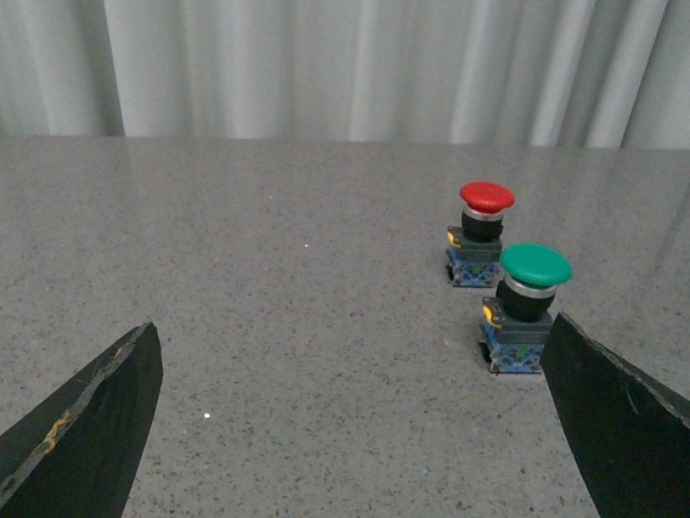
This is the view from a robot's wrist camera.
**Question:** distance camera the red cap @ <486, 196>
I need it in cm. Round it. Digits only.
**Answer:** 35

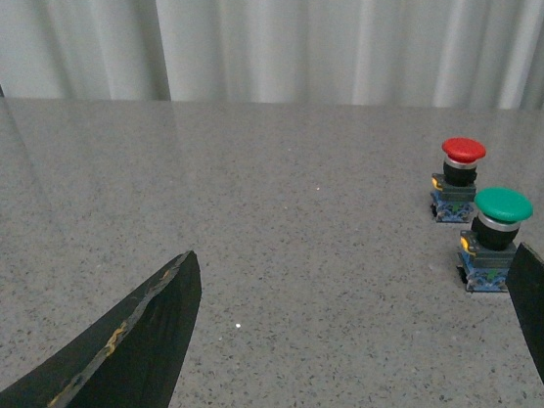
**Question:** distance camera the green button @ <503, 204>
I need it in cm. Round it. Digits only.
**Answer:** 27

